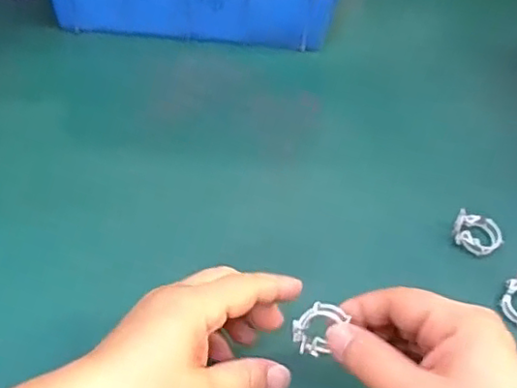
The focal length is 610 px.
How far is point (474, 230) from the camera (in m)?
0.40
